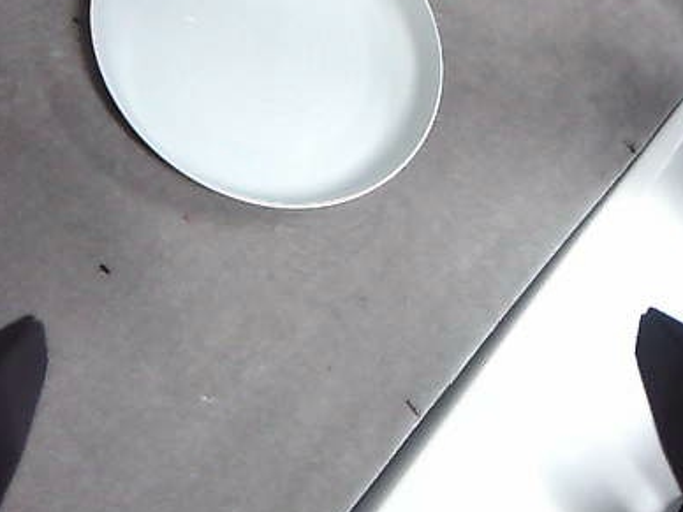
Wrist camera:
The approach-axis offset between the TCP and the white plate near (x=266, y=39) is 31.1 cm.
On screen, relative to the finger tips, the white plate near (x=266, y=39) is higher.
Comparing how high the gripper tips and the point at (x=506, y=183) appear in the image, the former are lower.
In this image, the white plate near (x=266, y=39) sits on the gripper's left.
